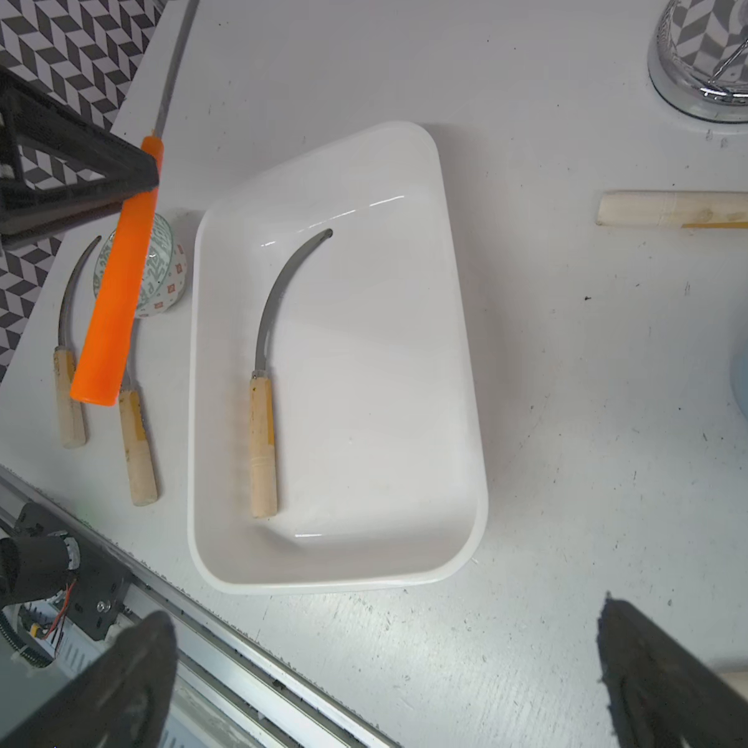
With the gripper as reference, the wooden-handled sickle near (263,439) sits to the left.
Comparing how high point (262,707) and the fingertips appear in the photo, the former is lower.
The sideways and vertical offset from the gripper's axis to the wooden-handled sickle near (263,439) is 8.8 cm left and 12.8 cm down.
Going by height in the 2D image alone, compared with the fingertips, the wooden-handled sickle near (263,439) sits higher.
